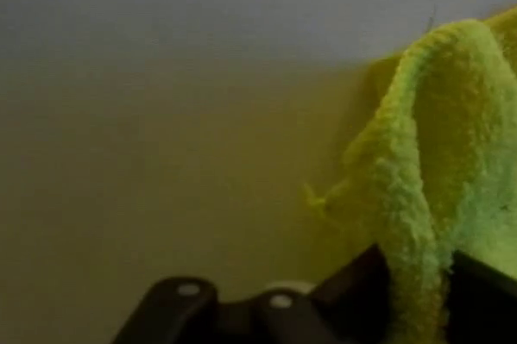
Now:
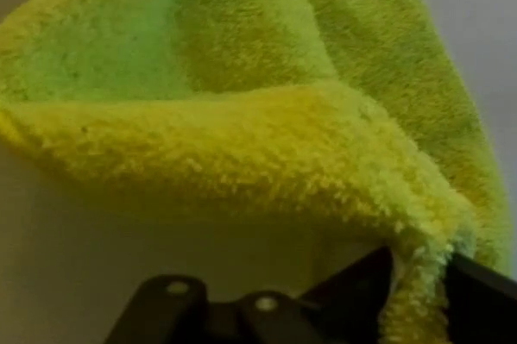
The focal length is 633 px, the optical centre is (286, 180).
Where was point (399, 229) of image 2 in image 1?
moved
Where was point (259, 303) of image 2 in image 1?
on the gripper
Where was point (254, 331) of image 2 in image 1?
on the gripper
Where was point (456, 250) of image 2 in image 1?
on the gripper
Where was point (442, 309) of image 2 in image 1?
on the gripper
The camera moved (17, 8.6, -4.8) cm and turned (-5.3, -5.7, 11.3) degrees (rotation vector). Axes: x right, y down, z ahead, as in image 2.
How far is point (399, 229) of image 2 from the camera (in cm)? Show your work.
Same point in image 1: it moved, so can't triangulate
Depth ≈ 15.0 cm
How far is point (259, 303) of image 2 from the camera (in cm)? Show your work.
Same point in image 1: it moves with the camera, so can't triangulate
Depth ≈ 12.2 cm
